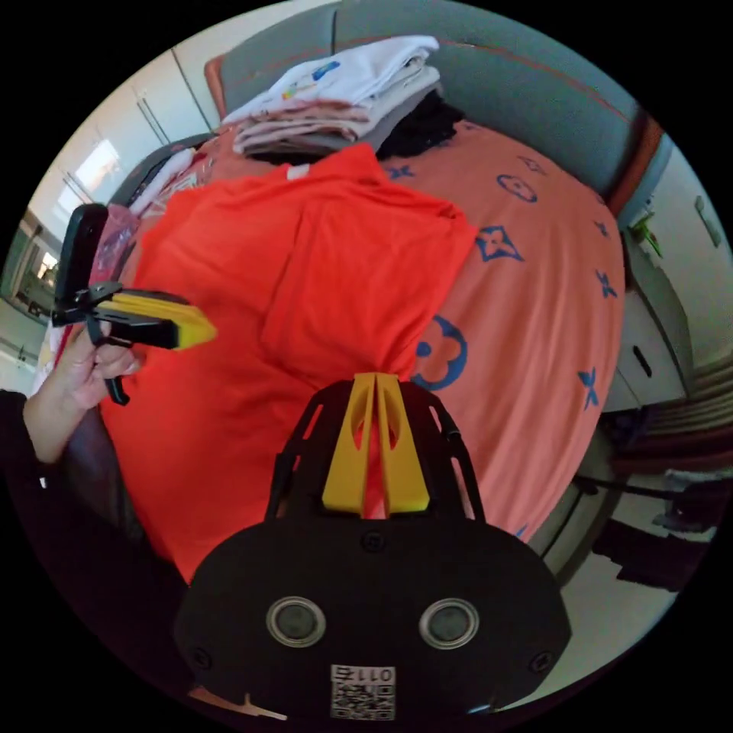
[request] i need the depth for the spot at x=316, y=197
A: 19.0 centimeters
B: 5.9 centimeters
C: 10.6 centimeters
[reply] A
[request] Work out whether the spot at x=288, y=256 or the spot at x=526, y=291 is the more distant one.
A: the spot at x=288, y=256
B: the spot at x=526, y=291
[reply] A
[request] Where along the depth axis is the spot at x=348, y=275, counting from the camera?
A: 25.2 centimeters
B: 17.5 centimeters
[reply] B
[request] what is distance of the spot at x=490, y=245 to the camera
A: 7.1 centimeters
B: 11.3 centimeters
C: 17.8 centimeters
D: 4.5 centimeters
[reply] C
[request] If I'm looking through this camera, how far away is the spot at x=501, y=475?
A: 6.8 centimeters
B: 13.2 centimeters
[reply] B
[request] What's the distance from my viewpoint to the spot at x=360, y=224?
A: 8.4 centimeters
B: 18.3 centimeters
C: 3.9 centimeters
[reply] B
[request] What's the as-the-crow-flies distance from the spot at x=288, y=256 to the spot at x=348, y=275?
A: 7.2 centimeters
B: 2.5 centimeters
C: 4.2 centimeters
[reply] A
